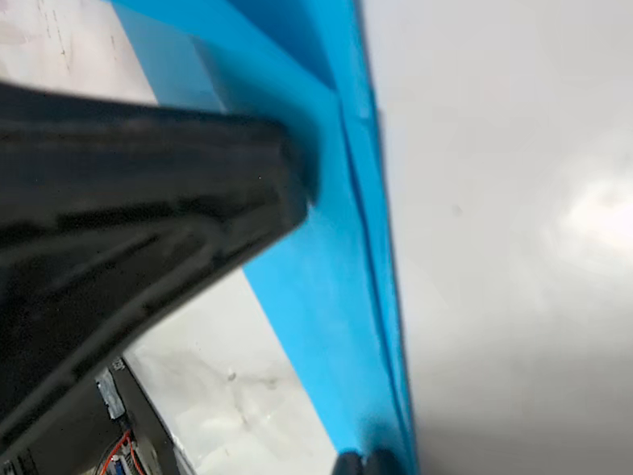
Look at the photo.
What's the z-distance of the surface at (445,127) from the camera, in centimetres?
Its depth is about 5.6 cm.
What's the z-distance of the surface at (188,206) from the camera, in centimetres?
Its depth is about 7.7 cm.
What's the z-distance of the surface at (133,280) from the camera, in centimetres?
Its depth is about 8.9 cm.
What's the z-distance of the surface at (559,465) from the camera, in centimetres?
Its depth is about 6.2 cm.
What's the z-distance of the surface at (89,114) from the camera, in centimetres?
Its depth is about 7.2 cm.
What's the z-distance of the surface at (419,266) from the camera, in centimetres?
Its depth is about 7.1 cm.
